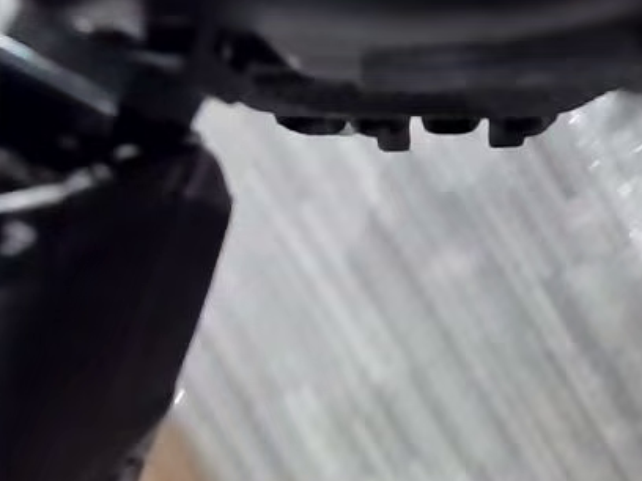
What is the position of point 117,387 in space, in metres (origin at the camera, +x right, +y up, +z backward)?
(-0.026, -0.019, -0.065)

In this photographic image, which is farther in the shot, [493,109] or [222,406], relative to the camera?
[222,406]

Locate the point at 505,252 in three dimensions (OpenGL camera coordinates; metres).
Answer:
(0.284, -0.019, -0.706)

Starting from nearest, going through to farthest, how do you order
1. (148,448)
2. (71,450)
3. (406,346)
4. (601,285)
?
(71,450) < (148,448) < (601,285) < (406,346)

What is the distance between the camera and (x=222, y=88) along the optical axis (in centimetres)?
6.3

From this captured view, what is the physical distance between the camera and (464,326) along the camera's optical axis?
763mm

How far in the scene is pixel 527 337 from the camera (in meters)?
0.725

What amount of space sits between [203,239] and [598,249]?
712mm

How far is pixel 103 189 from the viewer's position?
5.1cm

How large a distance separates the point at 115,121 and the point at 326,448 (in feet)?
3.185

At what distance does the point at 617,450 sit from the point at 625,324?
0.698 ft

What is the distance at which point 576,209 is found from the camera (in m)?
0.647

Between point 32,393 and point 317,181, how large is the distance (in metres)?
0.765

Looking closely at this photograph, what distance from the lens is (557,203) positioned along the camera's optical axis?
656 mm

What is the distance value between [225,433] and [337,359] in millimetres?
315

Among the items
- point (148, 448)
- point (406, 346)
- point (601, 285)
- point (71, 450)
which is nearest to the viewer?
point (71, 450)

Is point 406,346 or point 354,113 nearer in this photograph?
point 354,113

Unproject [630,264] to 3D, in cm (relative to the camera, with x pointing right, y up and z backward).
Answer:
(44.0, -3.6, -63.6)

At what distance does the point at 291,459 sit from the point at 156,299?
1000 millimetres

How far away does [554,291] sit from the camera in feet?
2.266

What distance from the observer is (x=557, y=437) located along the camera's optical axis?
2.451 feet

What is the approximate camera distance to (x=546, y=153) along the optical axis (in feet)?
2.113

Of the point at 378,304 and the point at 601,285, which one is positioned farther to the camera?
the point at 378,304
